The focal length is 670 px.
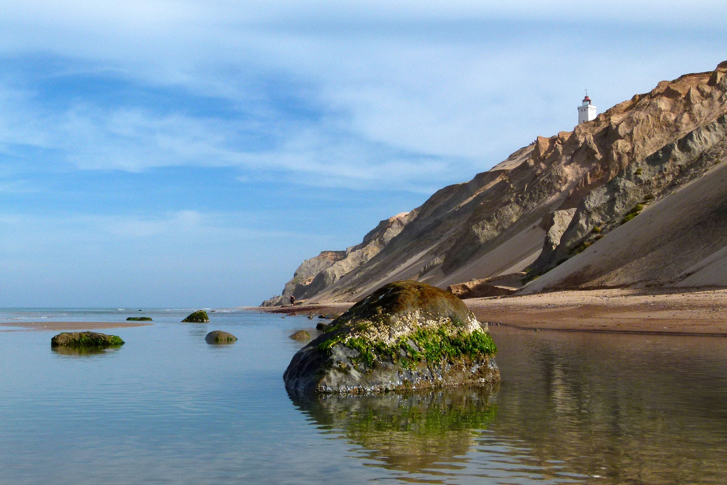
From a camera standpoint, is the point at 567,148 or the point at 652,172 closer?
the point at 652,172

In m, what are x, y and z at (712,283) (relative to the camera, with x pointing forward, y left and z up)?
(31.56, -16.35, -1.92)

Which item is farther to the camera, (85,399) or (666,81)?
(666,81)

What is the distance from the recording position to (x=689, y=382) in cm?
1229

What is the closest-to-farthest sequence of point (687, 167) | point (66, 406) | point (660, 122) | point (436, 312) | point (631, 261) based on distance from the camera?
1. point (66, 406)
2. point (436, 312)
3. point (631, 261)
4. point (687, 167)
5. point (660, 122)

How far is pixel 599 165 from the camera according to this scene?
224 ft

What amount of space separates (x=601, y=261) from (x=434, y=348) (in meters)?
33.9

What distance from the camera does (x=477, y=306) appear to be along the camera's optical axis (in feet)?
133

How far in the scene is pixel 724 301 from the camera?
26.1 metres

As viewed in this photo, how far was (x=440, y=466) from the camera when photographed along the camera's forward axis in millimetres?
7031

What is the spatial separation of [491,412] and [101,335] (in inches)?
703

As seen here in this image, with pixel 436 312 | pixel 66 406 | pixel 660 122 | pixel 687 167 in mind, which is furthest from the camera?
pixel 660 122

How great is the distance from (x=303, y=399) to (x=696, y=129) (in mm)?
56056

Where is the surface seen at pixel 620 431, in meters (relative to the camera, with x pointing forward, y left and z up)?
(8.52, -3.25, -2.39)

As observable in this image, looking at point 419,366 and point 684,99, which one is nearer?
point 419,366

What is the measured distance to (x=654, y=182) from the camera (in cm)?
5559

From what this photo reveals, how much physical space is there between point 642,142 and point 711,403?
63.0 m

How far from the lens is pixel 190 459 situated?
7.45 metres

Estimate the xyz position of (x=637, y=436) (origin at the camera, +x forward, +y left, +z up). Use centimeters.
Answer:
(825, -335, -237)

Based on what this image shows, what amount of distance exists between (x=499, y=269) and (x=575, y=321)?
3757 centimetres

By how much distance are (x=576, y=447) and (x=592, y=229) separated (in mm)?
49296

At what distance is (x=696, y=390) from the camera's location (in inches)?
450

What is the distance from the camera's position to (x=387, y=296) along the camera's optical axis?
13445mm
